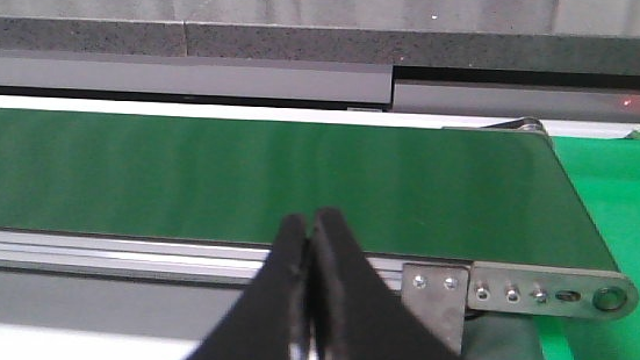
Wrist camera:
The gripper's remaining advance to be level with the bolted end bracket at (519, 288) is 14.2 centimetres.
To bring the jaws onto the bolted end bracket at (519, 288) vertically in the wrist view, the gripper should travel 12.1 centimetres down.
